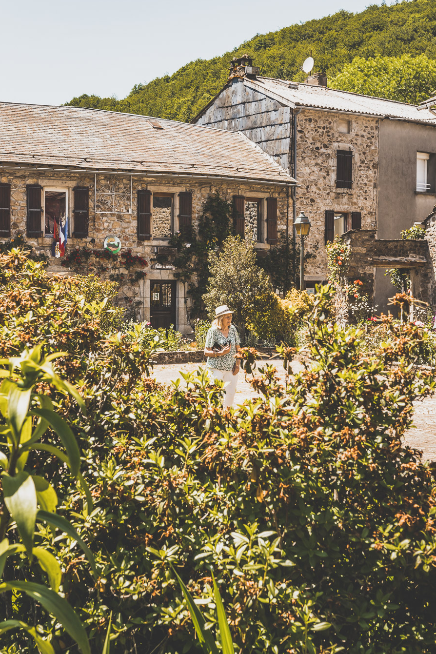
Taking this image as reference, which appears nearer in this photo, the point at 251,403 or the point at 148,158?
the point at 251,403

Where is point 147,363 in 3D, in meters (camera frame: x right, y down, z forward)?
(-0.32, 0.17, 2.90)

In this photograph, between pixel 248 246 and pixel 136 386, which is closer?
pixel 136 386

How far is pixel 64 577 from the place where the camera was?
7.08ft

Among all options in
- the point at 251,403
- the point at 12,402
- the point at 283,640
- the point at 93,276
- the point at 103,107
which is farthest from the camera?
the point at 103,107

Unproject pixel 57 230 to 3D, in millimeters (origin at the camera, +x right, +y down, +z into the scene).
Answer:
(-4645, -2791, 18310)

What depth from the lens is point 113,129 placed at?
71.2 feet

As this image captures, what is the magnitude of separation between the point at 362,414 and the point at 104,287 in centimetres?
1395

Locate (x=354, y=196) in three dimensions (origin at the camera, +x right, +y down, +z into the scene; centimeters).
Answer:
(512, -491, 2379)

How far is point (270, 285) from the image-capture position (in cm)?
1828

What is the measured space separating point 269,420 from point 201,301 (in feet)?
57.9

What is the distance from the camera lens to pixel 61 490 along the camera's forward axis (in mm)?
2579

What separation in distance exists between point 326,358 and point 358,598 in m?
0.89

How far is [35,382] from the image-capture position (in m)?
1.21

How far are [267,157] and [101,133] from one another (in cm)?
608

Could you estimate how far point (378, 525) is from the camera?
2.35m

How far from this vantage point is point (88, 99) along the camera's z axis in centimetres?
4153

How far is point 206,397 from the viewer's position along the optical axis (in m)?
2.78

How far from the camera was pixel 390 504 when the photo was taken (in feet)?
7.72

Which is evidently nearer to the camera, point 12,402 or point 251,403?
point 12,402

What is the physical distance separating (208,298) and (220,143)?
7842 millimetres

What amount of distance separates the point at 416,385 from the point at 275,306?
14.9 metres

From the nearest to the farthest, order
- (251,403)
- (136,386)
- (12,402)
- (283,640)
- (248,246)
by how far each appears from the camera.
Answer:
1. (12,402)
2. (283,640)
3. (251,403)
4. (136,386)
5. (248,246)
